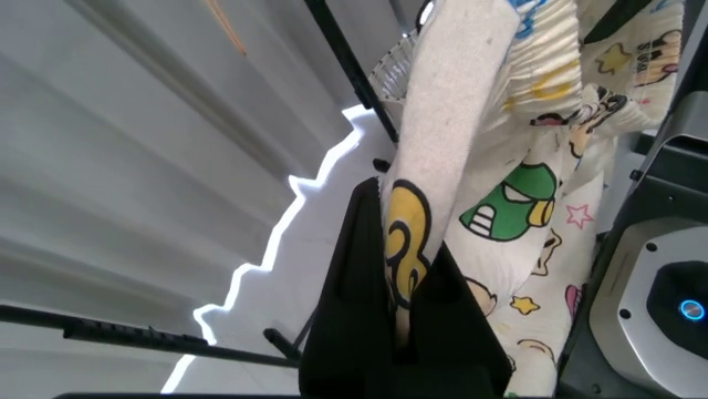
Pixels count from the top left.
<question>Compared with point [370, 129], is point [22, 263] closer to the camera?</question>
<answer>yes</answer>
<question>Distance between point [22, 263] and point [249, 68] please
Measure in m.</question>
<answer>0.714 metres</answer>
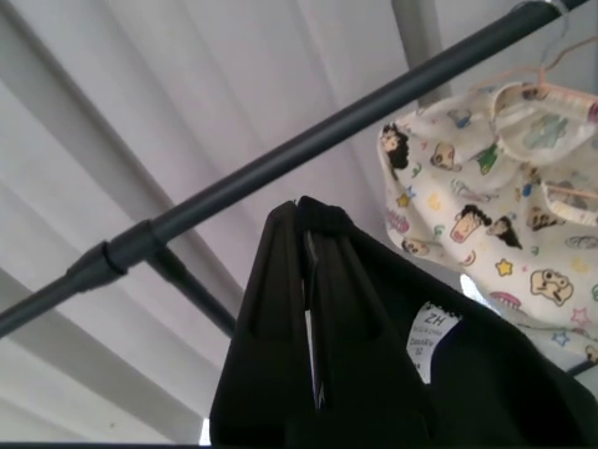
<question>Compared with point [227, 200], is point [239, 262] closer to the camera?</question>
<answer>no</answer>
<question>Distance between point [239, 262] and point [50, 299] please
Measure in m.</question>
<answer>0.590 metres</answer>
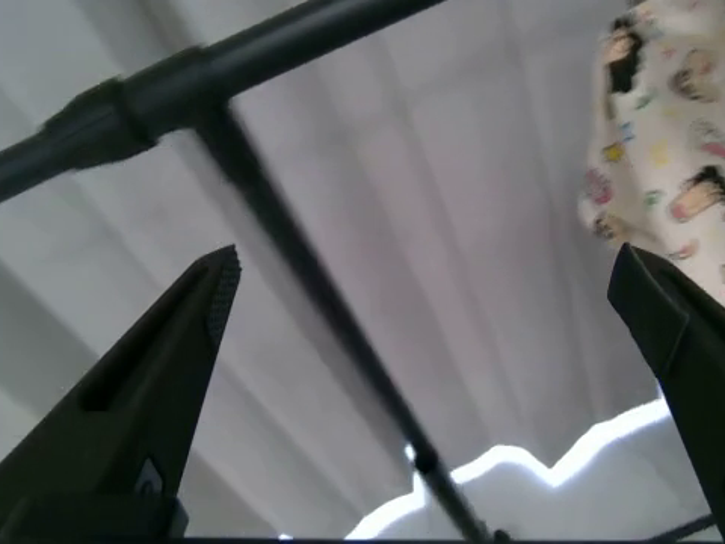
<question>Compared with point [529, 55], is point [440, 417] closer to the camera?</question>
<answer>no</answer>
<question>Distance between point [352, 478] and point [79, 213] please
Measure in m.</question>
<answer>0.766 metres</answer>
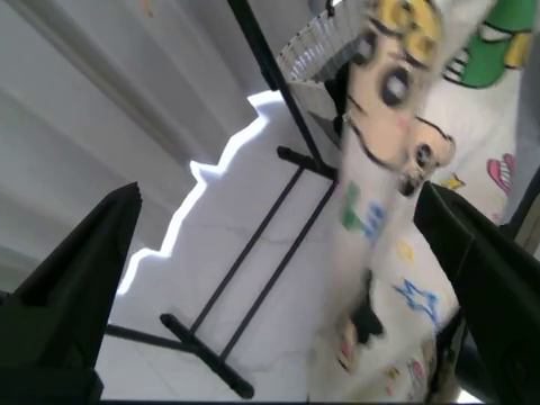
<question>Compared with point [158, 313], is point [281, 363] closer to the camera?</question>
<answer>yes</answer>
<question>Distance between point [20, 153] and point [181, 83] please
Measure in m.</question>
<answer>0.489 metres</answer>
